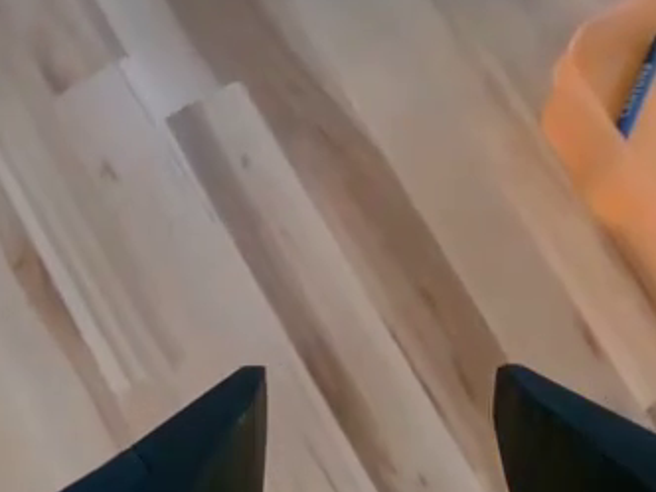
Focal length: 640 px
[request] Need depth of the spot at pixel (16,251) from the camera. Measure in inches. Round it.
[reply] 13 inches, roughly.
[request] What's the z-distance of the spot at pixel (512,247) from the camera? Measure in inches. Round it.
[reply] The spot at pixel (512,247) sits about 13 inches away.
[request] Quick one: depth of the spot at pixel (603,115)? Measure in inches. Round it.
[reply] Depth: 13 inches.
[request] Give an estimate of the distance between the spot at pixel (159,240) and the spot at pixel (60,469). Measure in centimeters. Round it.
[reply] Straight line: 12 centimeters.
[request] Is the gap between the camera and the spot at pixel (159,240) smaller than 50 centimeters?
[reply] yes
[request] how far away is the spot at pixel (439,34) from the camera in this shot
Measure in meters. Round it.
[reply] About 0.35 meters.
